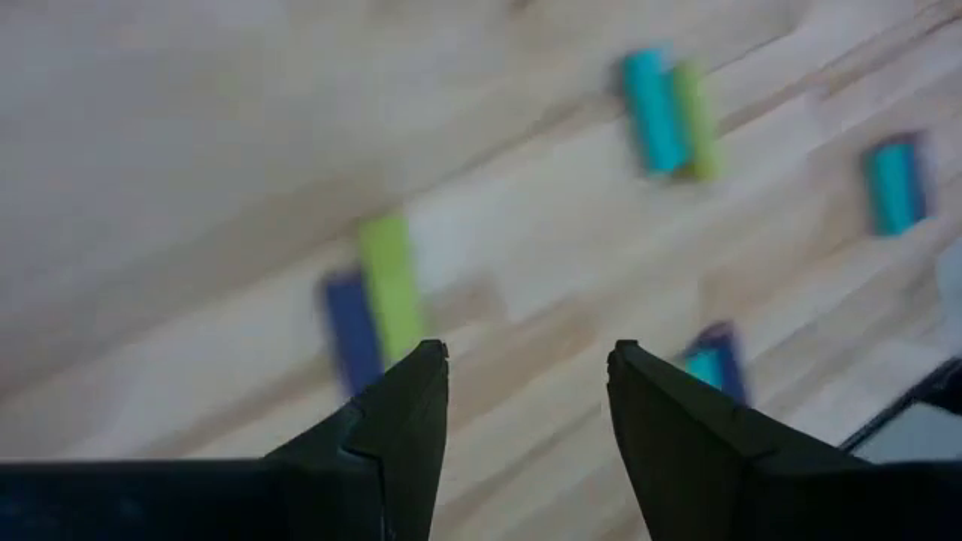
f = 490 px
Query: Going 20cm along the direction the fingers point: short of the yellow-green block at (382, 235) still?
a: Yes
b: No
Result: b
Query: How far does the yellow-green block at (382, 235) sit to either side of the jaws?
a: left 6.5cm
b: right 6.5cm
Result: a
